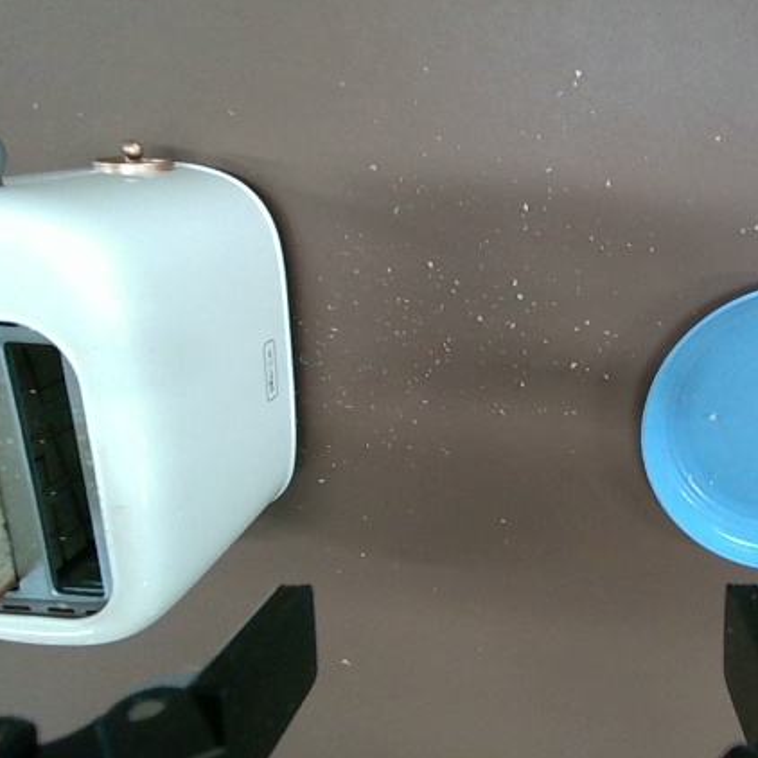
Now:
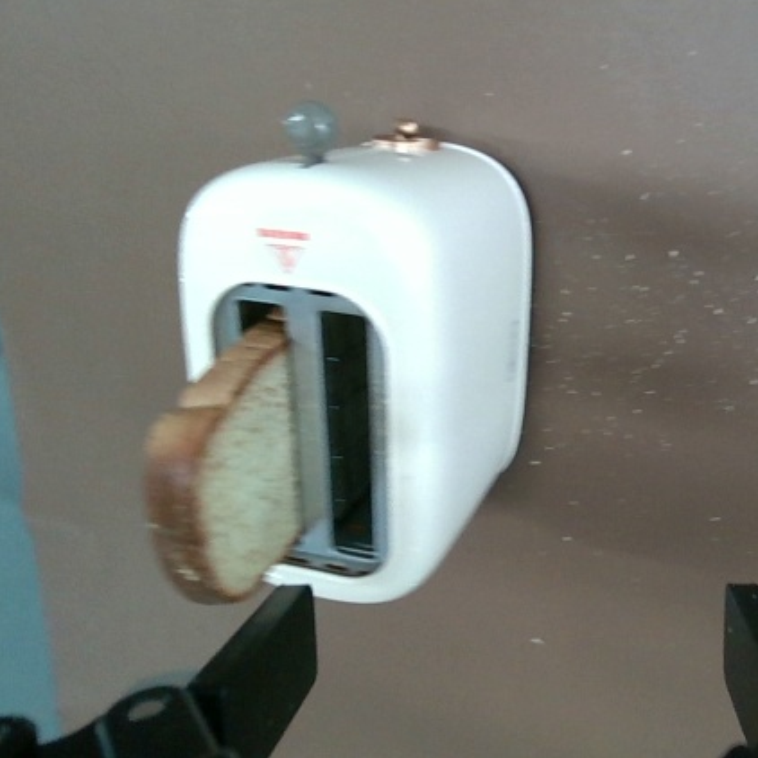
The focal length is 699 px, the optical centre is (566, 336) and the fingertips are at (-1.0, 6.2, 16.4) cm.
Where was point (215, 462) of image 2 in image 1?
out of view
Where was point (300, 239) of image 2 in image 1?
out of view
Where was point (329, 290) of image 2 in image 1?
[10, 320]
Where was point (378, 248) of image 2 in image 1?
[53, 275]
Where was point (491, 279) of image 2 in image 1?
[220, 299]
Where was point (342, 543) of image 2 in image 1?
[71, 583]
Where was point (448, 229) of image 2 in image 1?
[146, 250]
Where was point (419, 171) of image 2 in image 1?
[127, 193]
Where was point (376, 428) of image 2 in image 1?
[85, 459]
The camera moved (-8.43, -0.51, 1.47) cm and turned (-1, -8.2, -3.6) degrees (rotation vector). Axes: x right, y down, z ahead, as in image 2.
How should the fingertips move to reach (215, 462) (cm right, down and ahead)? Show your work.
In image 1: out of view, so can't triangulate
Estimated depth ≈ 27.2 cm
Right of the camera ≈ -13.8 cm
Down from the camera ≈ 5.0 cm
Offset = (right, down, depth) - fingertips = (-13.8, 5.0, 27.2) - (-1.0, 6.2, 16.4) = (-12.8, -1.2, 10.8) cm
Would the fingertips close on that exact spot? no
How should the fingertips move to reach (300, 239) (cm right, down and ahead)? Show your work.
In image 1: out of view, so can't triangulate
Estimated depth ≈ 29.3 cm
Right of the camera = (x - centre x) × depth / focal length = (300 - 566) × 29.3 / 699 = -11.1 cm
Down from the camera = (y - centre y) × depth / focal length = (239 - 336) × 29.3 / 699 = -4.1 cm
Offset = (right, down, depth) - fingertips = (-11.1, -4.1, 29.3) - (-1.0, 6.2, 16.4) = (-10.1, -10.3, 12.9) cm
Would the fingertips close on that exact spot? no
